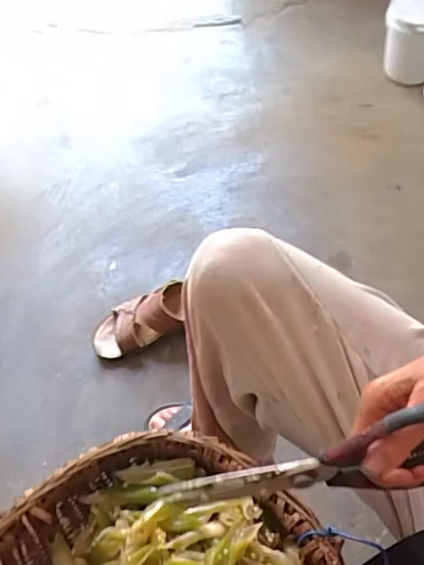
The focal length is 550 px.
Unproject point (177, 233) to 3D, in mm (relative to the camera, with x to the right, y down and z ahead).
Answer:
(-67, -91, 1209)

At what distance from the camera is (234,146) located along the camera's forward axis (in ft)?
4.642

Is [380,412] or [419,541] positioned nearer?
[380,412]

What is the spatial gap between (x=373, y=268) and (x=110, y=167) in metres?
0.598

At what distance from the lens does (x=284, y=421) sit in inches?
19.29

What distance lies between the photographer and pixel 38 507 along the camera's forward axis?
0.424 metres

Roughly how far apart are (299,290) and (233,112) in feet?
3.713

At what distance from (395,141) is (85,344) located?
2.860ft

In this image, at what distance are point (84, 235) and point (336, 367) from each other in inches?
32.34

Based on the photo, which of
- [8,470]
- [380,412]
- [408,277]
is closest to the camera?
[380,412]

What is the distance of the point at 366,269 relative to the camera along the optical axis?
114.2 cm

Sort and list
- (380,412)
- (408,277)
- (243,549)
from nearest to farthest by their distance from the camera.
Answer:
1. (380,412)
2. (243,549)
3. (408,277)

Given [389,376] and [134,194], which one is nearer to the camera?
[389,376]

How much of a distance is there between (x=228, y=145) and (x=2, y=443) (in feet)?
2.817

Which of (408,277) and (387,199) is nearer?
(408,277)

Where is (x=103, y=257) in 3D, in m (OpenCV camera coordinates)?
(-0.210, -0.037, 1.154)

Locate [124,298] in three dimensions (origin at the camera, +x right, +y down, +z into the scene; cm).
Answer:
(-16.9, 4.1, 112.4)

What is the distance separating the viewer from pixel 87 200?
1248 millimetres

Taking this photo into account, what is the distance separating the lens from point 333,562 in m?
0.376

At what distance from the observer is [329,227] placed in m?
1.205

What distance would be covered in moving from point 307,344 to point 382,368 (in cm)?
6.8

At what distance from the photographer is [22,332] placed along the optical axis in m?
1.093

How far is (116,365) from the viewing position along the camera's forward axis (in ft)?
3.258
